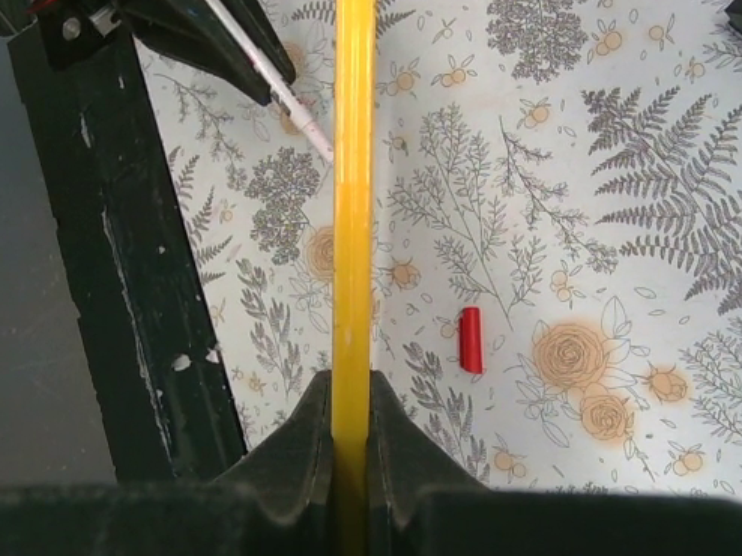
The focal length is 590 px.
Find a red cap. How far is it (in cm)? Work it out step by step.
Position in the image: (469, 328)
Opposite edges: (468, 307), (472, 371)
Size in the image = √((472 − 468)² + (371 − 307)²) = 64 px
Actual size ≈ 4.1 cm
Depth = focal length × actual size ÷ size in the image = 590 × 4.1 ÷ 64 = 37.8 cm
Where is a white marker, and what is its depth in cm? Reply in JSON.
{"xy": [283, 95], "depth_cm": 27.9}
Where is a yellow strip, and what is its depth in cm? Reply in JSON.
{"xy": [349, 317], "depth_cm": 9.9}
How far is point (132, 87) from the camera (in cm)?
48.1
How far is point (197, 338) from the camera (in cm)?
45.1
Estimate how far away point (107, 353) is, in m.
0.478
